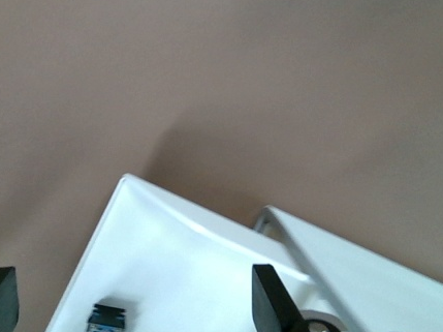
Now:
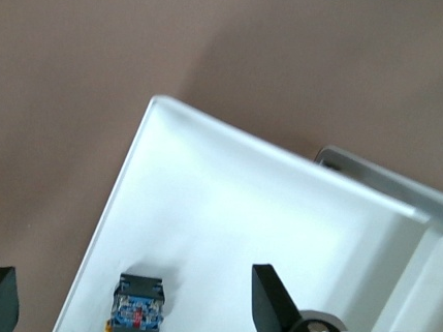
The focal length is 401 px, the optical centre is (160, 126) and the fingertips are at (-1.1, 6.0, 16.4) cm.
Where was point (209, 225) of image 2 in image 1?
[163, 270]
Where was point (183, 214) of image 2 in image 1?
[144, 261]
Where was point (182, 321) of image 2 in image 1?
out of view
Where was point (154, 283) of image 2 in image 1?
[118, 313]
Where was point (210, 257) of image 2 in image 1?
[163, 294]
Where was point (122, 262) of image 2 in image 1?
[95, 295]
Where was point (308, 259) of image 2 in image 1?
[235, 298]
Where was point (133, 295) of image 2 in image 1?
[101, 324]
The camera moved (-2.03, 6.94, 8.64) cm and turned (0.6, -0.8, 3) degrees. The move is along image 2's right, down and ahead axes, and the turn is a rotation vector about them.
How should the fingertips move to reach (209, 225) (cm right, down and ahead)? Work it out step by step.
Match in image 1: (163, 270)
Lens distortion: small
Without the rotation = (163, 270) rotated by (-0.6, 0.8, -3) degrees = (176, 274)
Parallax in y = 274 - 225 = 49 px
Pixels from centre = 274 - 126 = 148 px
Depth = (focal length · move down - pixels from centre · move ahead) / parallax = (401 · 6.94 - 148 · 8.64) / 49 = (2782.94 - 1278.72) / 49 = 1504.22 / 49 = 30.7 cm
Right of the camera = (x - centre x) · depth / focal length = (209 - 160) · 30.7 / 401 = 3.8 cm
Down from the camera = (y - centre y) · depth / focal length = (225 - 126) · 30.7 / 401 = 7.6 cm
Offset = (right, down, depth) - fingertips = (3.8, 7.6, 30.7) - (-1.1, 6.0, 16.4) = (4.9, 1.6, 14.3) cm
Between the fingers? no
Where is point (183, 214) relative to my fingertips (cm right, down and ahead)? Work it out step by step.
Match in image 1: (144, 261)
Lens distortion: small
Without the rotation = (144, 261) rotated by (-0.6, 0.8, -3) degrees = (157, 266)
Parallax in y = 266 - 214 = 52 px
Pixels from centre = 266 - 126 = 140 px
Depth = (focal length · move down - pixels from centre · move ahead) / parallax = (401 · 6.94 - 140 · 8.64) / 52 = (2782.94 - 1209.6) / 52 = 1573.34 / 52 = 30.3 cm
Right of the camera = (x - centre x) · depth / focal length = (183 - 160) · 30.3 / 401 = 1.7 cm
Down from the camera = (y - centre y) · depth / focal length = (214 - 126) · 30.3 / 401 = 6.6 cm
Offset = (right, down, depth) - fingertips = (1.7, 6.6, 30.3) - (-1.1, 6.0, 16.4) = (2.8, 0.6, 13.9) cm
Between the fingers? no
